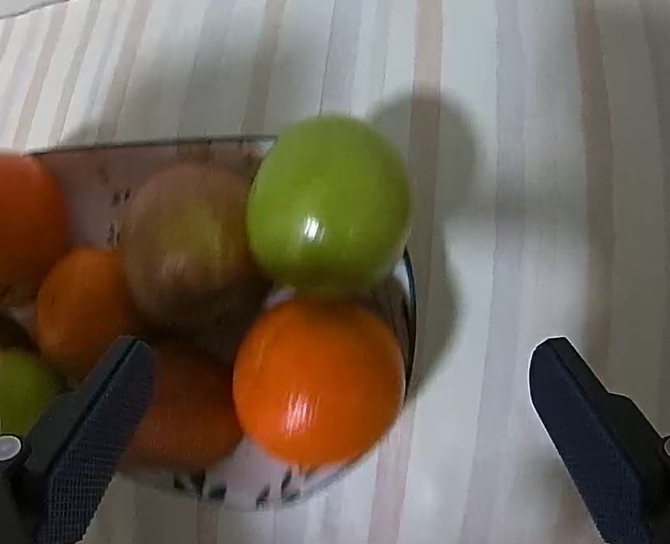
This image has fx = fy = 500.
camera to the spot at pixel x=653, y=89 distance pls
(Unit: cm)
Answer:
19.5 cm
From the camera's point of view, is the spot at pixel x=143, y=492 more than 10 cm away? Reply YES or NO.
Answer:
YES
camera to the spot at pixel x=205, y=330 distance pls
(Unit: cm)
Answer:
18.9 cm
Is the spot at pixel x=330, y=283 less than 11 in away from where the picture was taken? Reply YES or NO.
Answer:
YES
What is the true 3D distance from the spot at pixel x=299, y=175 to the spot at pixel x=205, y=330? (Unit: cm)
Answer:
7.7 cm
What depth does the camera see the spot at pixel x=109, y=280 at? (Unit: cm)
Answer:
19.3 cm
